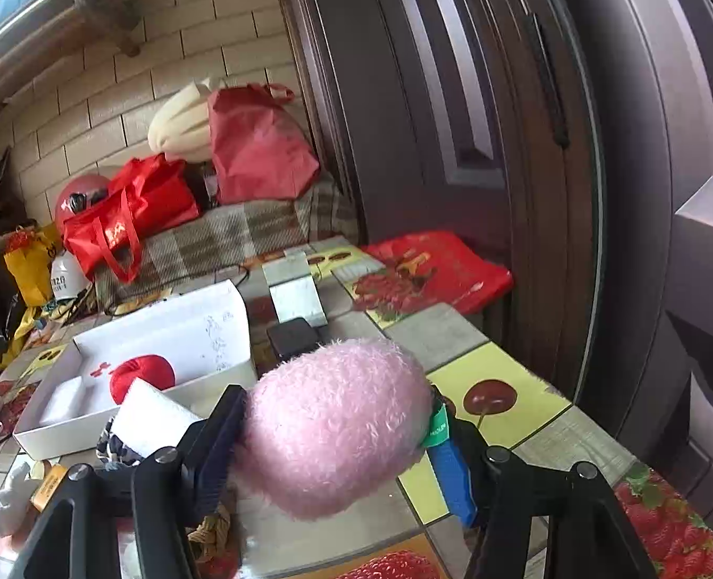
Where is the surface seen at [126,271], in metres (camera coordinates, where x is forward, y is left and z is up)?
(0.679, 0.582, 0.054)

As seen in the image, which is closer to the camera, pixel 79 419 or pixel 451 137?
pixel 79 419

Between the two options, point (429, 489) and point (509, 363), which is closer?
point (429, 489)

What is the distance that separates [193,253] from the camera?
734 mm

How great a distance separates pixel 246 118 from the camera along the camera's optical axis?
68.0 centimetres

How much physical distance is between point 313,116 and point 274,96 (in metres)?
0.170

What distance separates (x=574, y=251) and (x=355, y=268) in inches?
12.53

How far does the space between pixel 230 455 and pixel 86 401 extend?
1.174 ft

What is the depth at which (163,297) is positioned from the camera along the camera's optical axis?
0.583 metres

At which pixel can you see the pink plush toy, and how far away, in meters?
[336, 423], 0.080 meters

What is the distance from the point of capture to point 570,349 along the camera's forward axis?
0.312 m

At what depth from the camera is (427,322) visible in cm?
31.2

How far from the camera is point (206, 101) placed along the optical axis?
26.64 inches

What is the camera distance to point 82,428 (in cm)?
19.7

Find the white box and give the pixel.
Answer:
(162,350)

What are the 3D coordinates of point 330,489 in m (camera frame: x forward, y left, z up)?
(0.076, 0.006, -0.054)

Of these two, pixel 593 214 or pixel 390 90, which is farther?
pixel 390 90

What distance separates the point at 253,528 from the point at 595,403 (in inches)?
15.78

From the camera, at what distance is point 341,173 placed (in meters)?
0.826
